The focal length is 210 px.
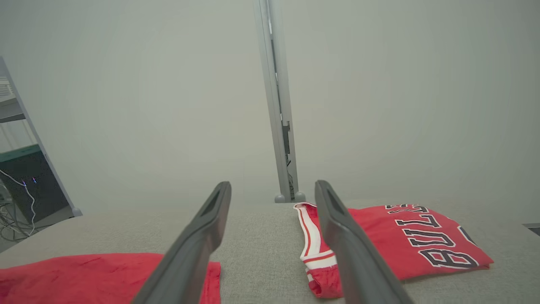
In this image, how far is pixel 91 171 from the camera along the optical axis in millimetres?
823

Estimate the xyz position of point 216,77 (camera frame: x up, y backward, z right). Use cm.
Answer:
(23.3, -65.5, -16.5)

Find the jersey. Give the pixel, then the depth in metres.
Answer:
(422, 249), 0.258 metres

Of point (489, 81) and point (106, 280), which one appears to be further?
point (489, 81)

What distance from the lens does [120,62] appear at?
2.183ft

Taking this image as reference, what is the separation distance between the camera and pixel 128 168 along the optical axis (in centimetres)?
80.0

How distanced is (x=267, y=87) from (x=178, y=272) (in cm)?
63.3

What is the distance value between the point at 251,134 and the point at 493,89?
716 millimetres

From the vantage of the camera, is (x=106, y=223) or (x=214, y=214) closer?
(x=214, y=214)

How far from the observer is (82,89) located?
2.322 feet

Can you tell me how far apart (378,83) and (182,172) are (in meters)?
0.723

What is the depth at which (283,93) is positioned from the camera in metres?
0.653

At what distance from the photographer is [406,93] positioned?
1.970ft

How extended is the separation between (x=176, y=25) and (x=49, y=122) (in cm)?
64.1

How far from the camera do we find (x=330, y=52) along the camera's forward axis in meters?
0.597

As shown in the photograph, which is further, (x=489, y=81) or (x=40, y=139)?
(x=40, y=139)

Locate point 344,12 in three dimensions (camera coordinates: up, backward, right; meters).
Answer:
(0.376, -0.559, 0.205)

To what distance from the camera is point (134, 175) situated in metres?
0.808

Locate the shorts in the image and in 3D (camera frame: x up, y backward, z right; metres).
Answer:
[84, 274], at (-0.156, -0.251, -0.234)
